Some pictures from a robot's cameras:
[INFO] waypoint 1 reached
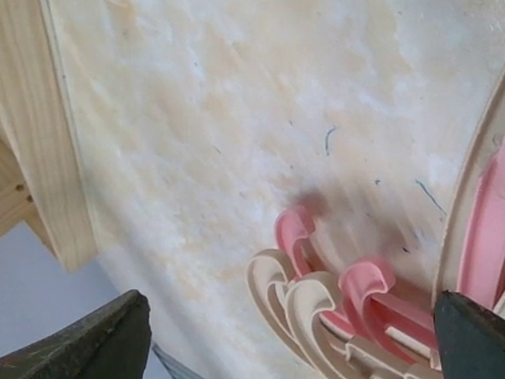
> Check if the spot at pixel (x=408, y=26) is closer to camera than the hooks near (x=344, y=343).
Yep
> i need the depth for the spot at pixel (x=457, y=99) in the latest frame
6.8 inches
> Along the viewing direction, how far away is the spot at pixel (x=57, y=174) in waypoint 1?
22.4 inches
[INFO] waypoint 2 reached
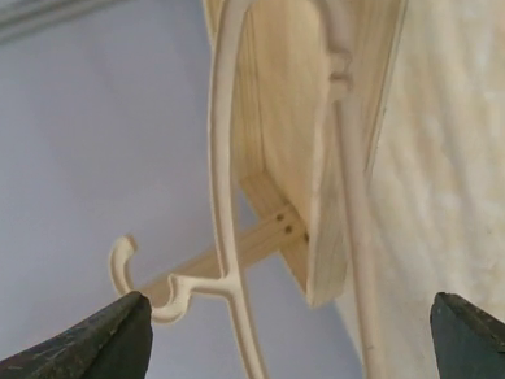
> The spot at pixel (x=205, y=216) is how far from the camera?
33.2 inches
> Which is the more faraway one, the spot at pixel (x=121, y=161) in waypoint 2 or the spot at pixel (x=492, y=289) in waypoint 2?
The spot at pixel (x=121, y=161) in waypoint 2
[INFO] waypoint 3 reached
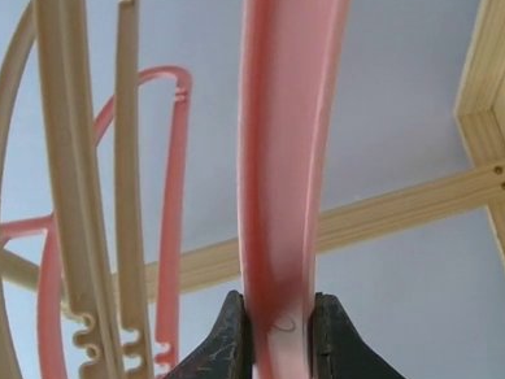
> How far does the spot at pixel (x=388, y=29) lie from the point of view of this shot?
28.1 inches
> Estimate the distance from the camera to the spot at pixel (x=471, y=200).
25.7 inches
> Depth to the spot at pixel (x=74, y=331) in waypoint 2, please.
4.4 inches
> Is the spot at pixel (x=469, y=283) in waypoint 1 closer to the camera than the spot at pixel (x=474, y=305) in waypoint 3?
Yep
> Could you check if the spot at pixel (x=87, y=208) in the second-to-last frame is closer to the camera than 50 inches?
Yep
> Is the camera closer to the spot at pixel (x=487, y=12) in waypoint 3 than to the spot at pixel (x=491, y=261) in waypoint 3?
Yep
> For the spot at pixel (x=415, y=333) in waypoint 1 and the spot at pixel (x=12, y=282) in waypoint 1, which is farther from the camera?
The spot at pixel (x=12, y=282) in waypoint 1
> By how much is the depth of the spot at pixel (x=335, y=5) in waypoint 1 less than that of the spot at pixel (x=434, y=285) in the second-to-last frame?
11.0 inches
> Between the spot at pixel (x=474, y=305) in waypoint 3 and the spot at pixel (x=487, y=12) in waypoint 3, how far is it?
16.7 inches
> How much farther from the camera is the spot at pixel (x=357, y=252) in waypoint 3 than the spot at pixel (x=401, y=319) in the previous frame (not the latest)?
7.1 inches
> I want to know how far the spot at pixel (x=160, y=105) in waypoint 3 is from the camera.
28.9 inches
